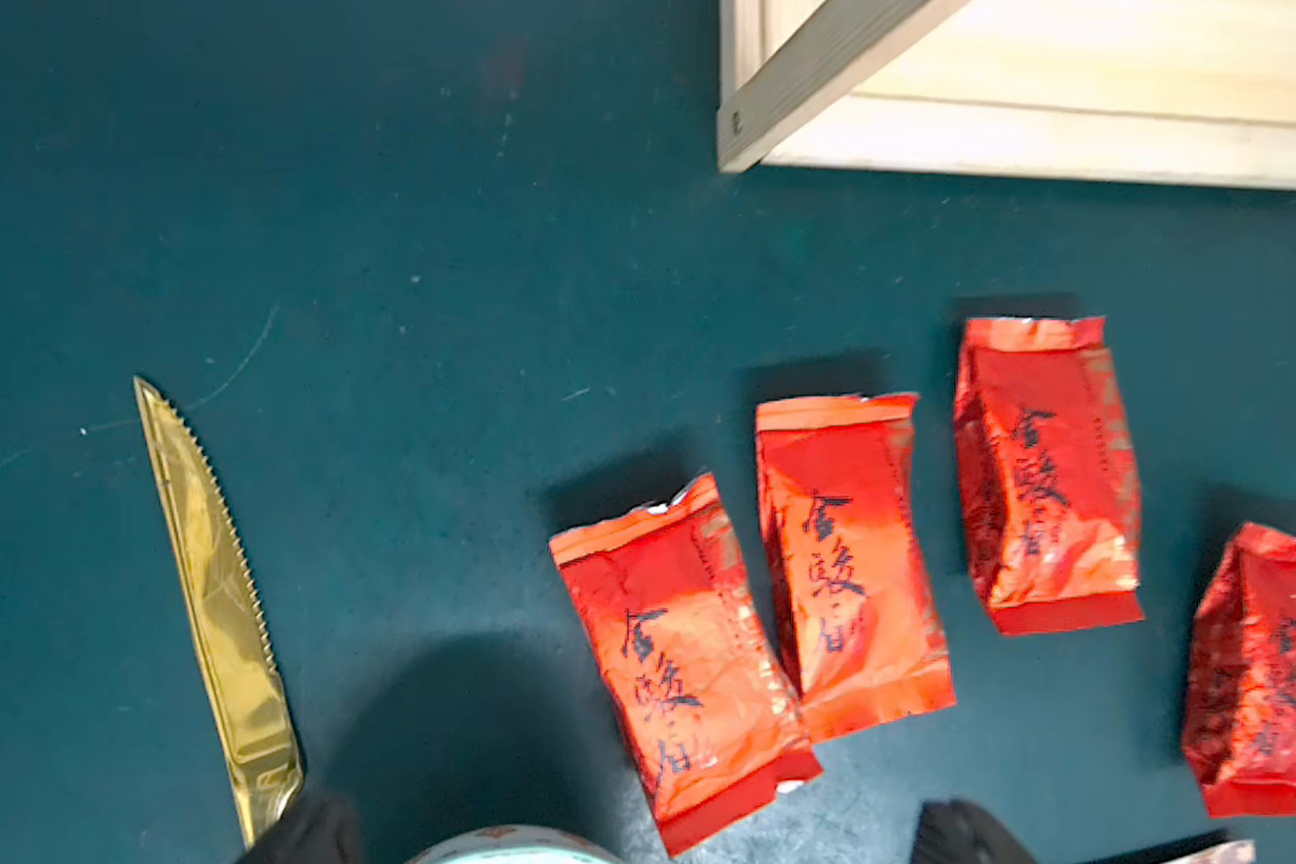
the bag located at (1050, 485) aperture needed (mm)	58
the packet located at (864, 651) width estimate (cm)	5
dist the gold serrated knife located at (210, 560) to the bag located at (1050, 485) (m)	0.26
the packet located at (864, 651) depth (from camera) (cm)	26
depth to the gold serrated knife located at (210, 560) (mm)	237
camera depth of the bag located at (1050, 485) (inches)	11
